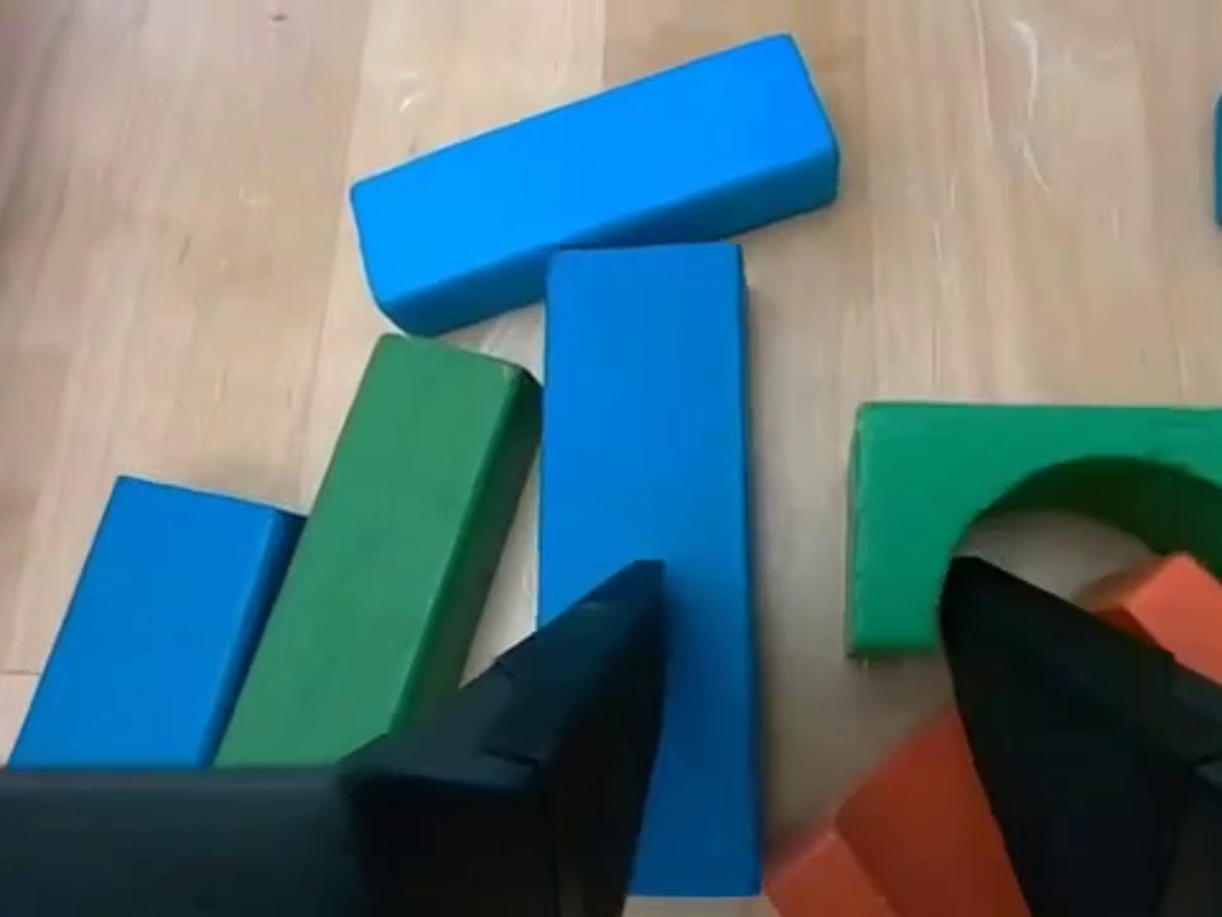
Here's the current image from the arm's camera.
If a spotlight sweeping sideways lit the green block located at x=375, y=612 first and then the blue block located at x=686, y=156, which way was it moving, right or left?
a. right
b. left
a.
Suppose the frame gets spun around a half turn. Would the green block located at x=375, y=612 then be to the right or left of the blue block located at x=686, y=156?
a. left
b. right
b.
